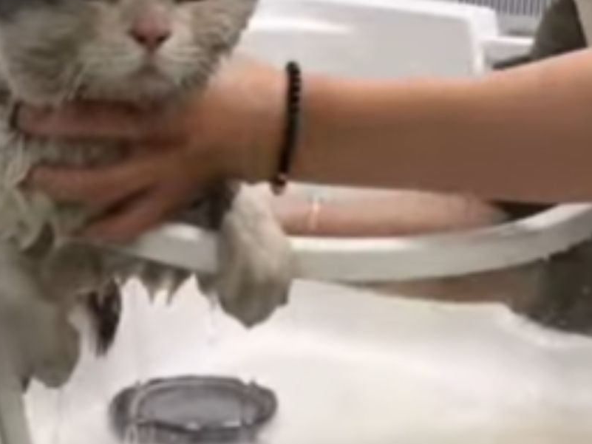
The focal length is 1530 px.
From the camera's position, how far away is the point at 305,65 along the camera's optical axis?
1033 millimetres

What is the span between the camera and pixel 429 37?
1.15 meters

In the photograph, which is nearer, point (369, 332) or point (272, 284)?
point (272, 284)

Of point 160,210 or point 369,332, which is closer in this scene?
point 160,210

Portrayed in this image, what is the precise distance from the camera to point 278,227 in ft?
2.35

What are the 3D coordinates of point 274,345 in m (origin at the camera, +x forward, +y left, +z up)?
(1.01, 0.01, -0.08)

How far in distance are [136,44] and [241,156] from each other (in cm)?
9

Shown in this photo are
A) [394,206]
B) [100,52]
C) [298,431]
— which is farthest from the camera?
[298,431]

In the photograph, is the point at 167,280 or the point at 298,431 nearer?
the point at 167,280

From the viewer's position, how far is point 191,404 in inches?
38.5

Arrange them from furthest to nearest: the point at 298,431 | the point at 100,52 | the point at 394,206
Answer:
the point at 298,431
the point at 394,206
the point at 100,52

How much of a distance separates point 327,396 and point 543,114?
363 mm

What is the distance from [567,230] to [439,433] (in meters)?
0.23

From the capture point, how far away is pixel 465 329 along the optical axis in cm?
95

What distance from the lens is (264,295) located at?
2.31 feet

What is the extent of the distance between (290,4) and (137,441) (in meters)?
0.40

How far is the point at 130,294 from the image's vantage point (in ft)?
2.52

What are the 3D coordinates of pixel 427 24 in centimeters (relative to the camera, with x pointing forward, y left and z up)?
(115, -10, 15)

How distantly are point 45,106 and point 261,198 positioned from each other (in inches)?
4.4

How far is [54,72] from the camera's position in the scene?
2.15 ft

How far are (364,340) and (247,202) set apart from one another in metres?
0.31

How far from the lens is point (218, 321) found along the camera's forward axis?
2.92 ft

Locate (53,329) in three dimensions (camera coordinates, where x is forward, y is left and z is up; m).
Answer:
(0.73, 0.12, -0.05)
